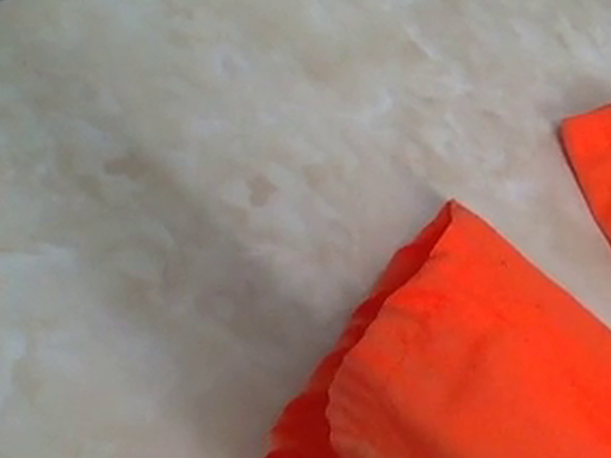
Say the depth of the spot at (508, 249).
The camera sees the spot at (508, 249) at a depth of 0.332 m.
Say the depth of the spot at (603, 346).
The camera sees the spot at (603, 346) at a depth of 0.325 m.
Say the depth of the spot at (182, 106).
The camera sees the spot at (182, 106) at a depth of 0.332 m.
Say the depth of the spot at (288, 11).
The camera sees the spot at (288, 11) at a depth of 0.376 m.
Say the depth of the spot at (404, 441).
The camera sees the spot at (404, 441) at a depth of 0.280 m.
